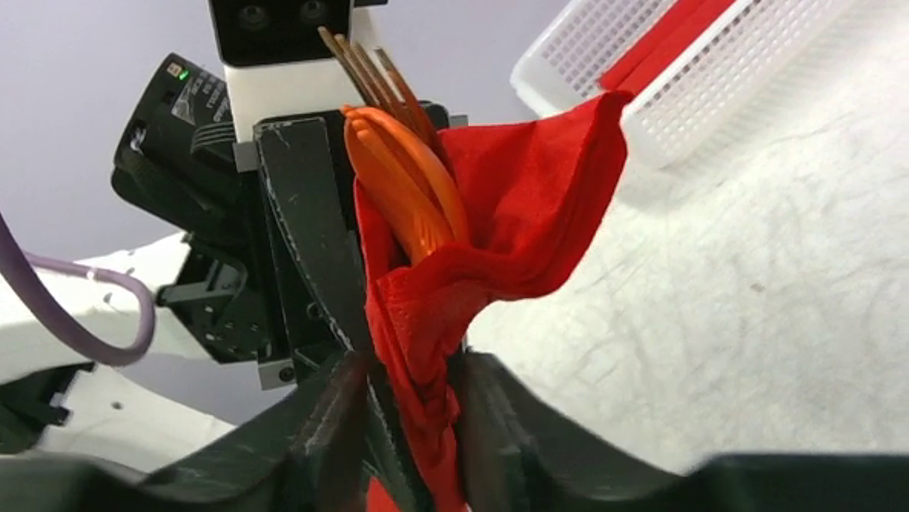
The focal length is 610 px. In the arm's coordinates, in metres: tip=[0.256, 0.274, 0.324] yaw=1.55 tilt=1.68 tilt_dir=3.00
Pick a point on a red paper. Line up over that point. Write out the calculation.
Red paper: pixel (535, 180)
Where the gripper would land: below the picture
Error right in the picture ≈ 0.054 m
Error up in the picture ≈ -0.003 m
Picture right, in the arm's axes = (cos(yaw), sin(yaw)) = (cos(1.55), sin(1.55)) = (0.021, 1.000)
Picture up, in the arm's axes = (-sin(yaw), cos(yaw)) = (-1.000, 0.021)
Move = error right × picture right + error up × picture up = 0.054 × (0.021, 1.000) + (-0.003) × (-1.000, 0.021) = (0.004, 0.054) m
New position = tip + move = (0.256, 0.274) + (0.004, 0.054) = (0.260, 0.328) m
Length of the move = √(0.004² + 0.054²) = 0.054 m
Already lined up (within 0.02 m)? 0.054 ≥ 0.02, so no
